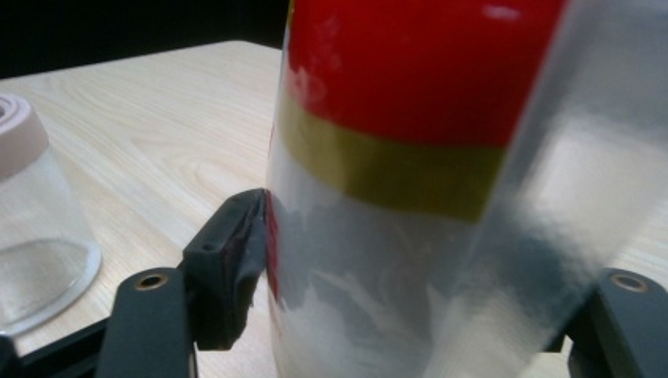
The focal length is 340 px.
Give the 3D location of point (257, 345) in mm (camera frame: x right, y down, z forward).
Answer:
(-35, 72, 156)

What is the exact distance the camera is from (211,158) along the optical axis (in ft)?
0.966

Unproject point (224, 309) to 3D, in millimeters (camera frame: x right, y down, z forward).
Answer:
(-22, 25, 70)

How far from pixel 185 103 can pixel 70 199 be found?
252mm

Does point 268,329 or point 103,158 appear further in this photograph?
point 103,158

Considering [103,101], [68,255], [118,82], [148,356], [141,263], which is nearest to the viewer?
[148,356]

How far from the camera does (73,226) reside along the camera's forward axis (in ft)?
0.559

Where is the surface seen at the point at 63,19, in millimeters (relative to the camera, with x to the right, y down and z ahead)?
(-439, -276, 554)

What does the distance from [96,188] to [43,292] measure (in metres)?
0.120

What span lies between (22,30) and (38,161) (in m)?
0.562

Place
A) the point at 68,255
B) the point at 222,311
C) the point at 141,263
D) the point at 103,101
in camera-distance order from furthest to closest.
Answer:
the point at 103,101
the point at 141,263
the point at 68,255
the point at 222,311

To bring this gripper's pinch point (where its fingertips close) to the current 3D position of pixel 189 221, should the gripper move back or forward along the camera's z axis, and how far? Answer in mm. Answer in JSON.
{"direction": "forward", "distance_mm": 114}

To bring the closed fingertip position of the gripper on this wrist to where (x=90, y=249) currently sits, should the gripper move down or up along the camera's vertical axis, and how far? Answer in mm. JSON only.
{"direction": "down", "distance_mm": 26}

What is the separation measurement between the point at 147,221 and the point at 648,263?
1.023 ft

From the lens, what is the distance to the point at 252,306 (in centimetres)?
17.2

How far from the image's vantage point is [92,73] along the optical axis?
48.5cm

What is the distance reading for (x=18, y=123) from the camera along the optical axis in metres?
0.136

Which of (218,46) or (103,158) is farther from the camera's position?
(218,46)

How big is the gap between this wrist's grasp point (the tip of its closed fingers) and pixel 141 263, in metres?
0.150

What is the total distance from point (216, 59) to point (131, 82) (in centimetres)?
14.0

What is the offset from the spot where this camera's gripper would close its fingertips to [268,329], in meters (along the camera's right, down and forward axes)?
(-0.040, 0.060, 0.050)

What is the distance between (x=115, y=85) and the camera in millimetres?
442

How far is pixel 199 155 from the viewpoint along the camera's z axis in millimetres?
300

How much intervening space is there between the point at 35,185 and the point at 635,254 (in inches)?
12.62

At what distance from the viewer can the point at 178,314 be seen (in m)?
0.059

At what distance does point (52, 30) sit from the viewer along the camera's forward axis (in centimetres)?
54.8

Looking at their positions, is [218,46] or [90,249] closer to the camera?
[90,249]
